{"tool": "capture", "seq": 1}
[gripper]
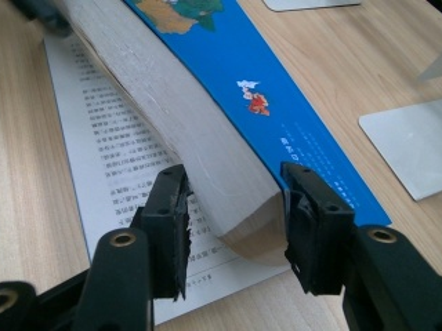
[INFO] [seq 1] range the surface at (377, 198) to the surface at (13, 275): 24 cm
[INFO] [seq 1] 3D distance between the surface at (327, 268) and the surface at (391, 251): 2 cm
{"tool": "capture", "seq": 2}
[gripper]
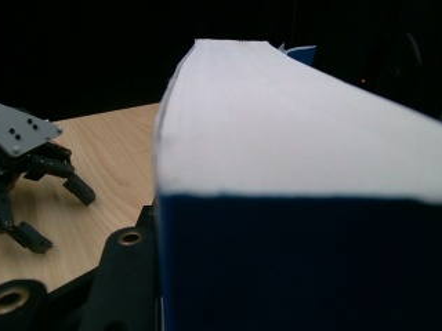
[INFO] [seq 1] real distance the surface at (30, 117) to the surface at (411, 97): 34 cm
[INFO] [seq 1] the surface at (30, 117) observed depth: 20 cm
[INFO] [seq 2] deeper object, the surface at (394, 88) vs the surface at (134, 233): The surface at (394, 88)
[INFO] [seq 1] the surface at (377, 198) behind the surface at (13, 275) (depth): 8 cm
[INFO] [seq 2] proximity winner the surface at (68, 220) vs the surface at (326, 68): The surface at (68, 220)
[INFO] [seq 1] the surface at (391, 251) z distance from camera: 6 cm
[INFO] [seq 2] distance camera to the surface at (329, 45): 149 cm
